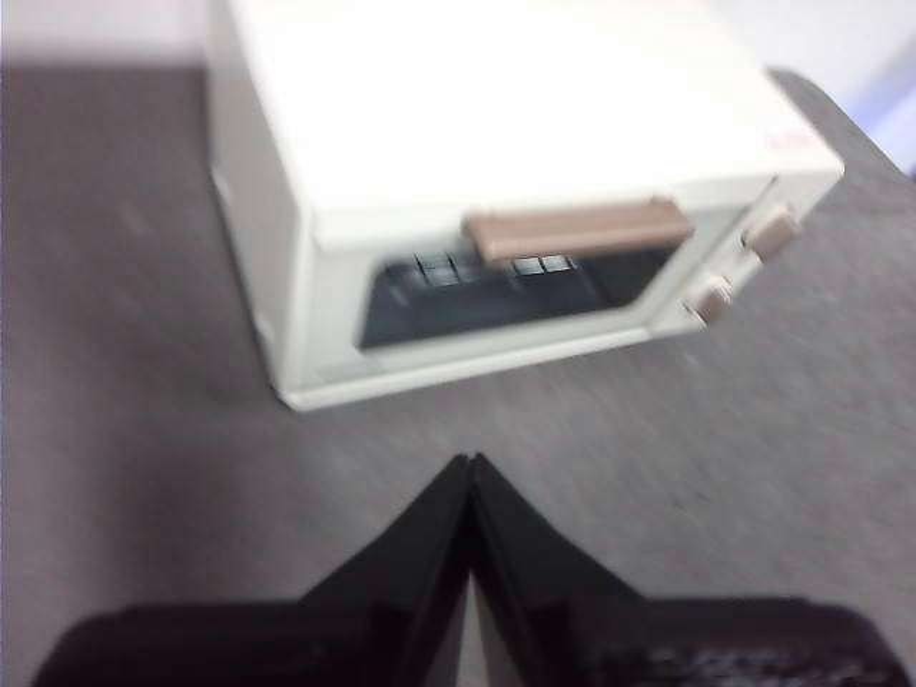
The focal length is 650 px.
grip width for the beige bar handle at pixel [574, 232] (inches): 1
